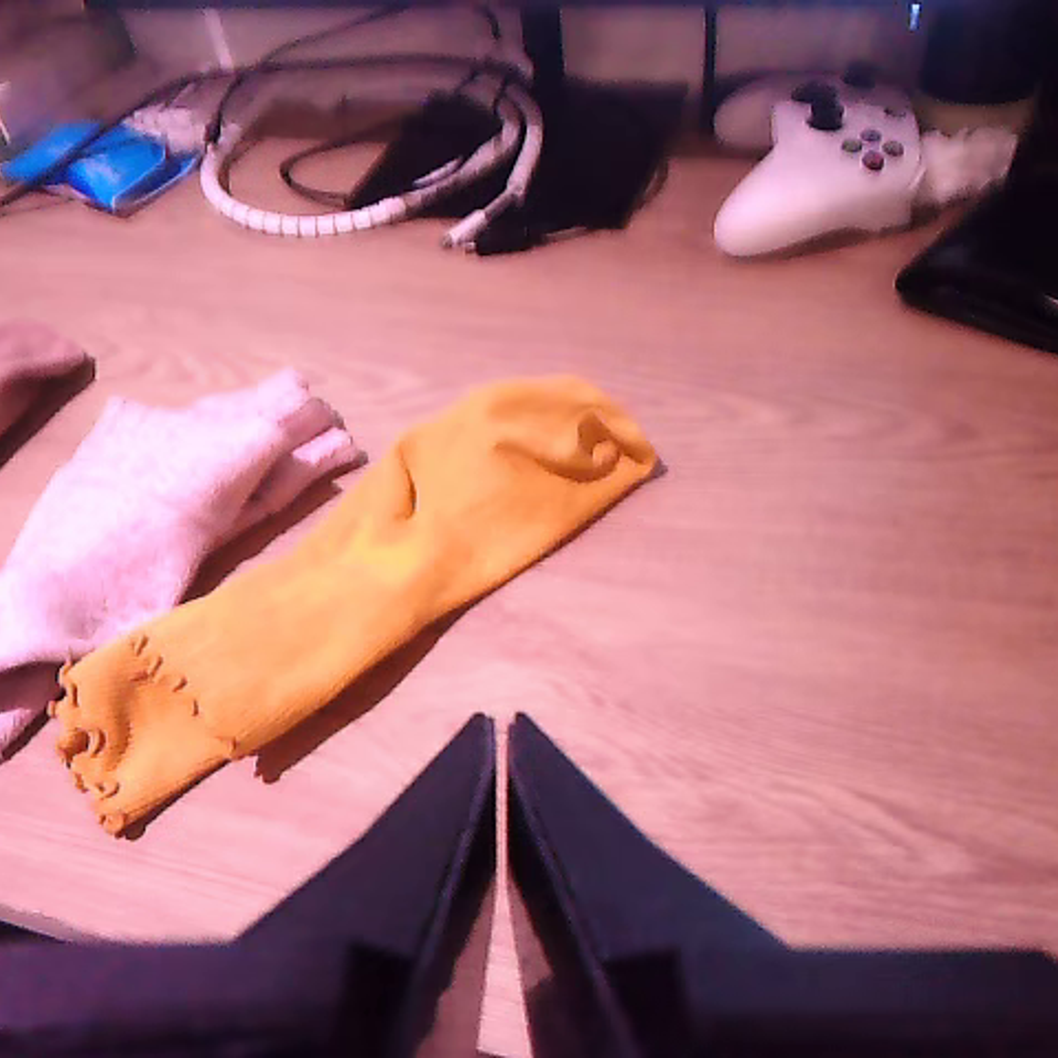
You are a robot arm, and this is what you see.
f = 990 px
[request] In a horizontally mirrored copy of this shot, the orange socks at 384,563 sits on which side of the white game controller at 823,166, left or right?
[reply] right
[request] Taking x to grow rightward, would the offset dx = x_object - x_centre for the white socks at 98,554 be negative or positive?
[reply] negative
